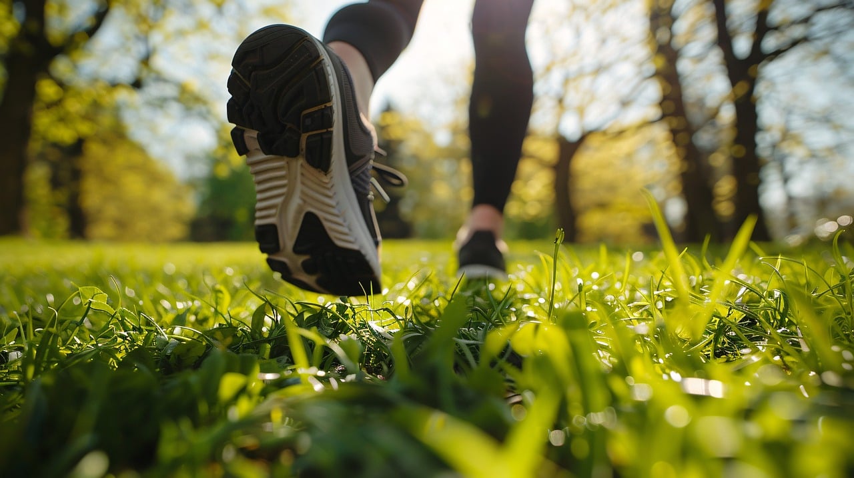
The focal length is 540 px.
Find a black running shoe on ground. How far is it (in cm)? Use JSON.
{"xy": [305, 161], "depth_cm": 49.9}
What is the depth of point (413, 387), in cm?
25.5
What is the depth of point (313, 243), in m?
0.519
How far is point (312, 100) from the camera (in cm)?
47.4
